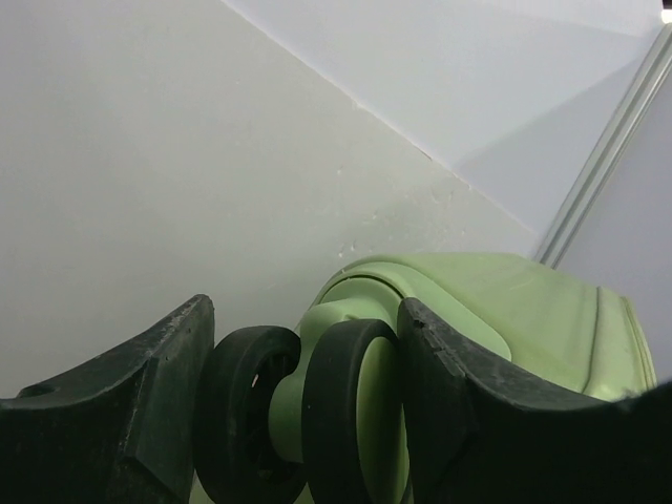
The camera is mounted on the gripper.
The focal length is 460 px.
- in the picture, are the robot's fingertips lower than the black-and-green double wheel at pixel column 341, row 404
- no
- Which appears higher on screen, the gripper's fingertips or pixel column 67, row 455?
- the gripper's fingertips
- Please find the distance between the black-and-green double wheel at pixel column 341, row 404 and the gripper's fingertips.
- 5.1 centimeters
